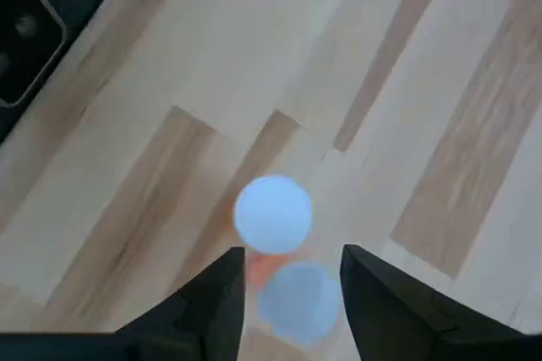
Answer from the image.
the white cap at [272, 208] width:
2.6cm
